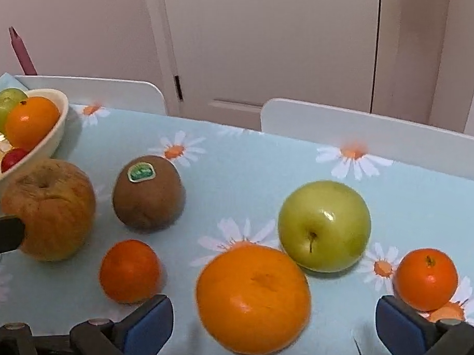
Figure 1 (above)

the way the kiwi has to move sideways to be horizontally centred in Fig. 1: right.
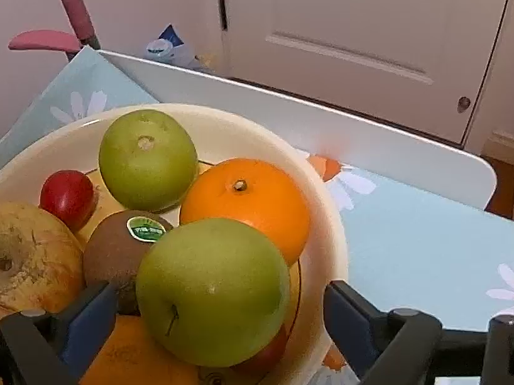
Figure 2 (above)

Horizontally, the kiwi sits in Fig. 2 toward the left.
